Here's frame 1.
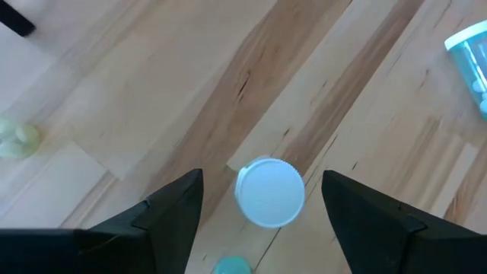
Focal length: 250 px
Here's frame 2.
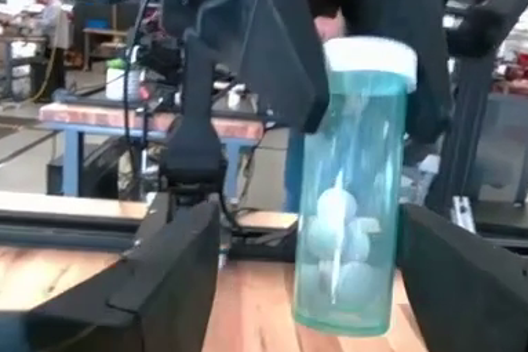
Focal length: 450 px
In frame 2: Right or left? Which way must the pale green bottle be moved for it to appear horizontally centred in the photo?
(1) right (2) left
2
